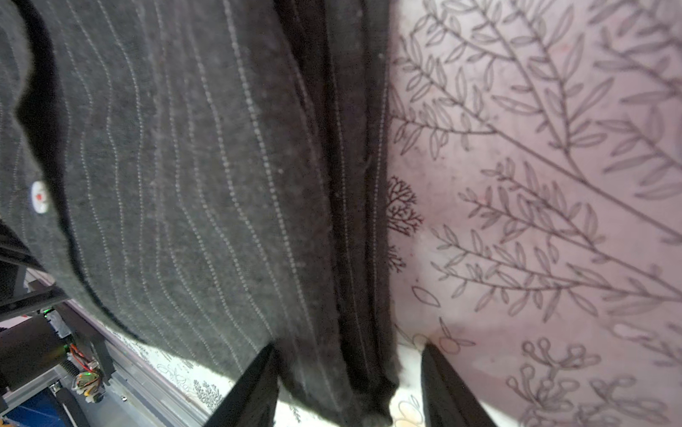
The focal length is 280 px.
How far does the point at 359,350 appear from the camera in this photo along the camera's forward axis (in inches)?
3.86

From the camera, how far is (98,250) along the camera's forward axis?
117 millimetres

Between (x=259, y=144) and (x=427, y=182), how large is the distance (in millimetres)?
45

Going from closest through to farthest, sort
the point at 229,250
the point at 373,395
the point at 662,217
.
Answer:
the point at 662,217
the point at 229,250
the point at 373,395

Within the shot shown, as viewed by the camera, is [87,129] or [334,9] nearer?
[334,9]

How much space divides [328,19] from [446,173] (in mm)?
46

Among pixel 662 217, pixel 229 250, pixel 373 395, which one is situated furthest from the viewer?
pixel 373 395

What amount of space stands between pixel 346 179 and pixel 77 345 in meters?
0.427

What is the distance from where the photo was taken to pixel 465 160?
0.230 feet

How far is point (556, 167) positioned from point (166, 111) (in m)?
0.095

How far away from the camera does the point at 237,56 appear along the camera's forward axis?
5.7cm

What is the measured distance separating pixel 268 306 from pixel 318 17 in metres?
0.073

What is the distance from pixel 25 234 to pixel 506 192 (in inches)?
7.18

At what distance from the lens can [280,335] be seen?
88mm

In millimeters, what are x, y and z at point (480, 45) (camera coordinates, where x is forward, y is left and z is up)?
(60, -31, 35)

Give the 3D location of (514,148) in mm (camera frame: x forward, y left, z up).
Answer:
(64, -40, 14)

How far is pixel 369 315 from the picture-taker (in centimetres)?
9.8

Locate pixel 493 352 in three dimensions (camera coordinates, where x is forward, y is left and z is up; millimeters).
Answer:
(84, -45, -38)

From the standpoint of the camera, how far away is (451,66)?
64 millimetres

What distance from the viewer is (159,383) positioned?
273mm

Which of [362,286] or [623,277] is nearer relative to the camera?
[623,277]

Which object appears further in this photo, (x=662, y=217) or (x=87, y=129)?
(x=87, y=129)

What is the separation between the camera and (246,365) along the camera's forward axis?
111 mm
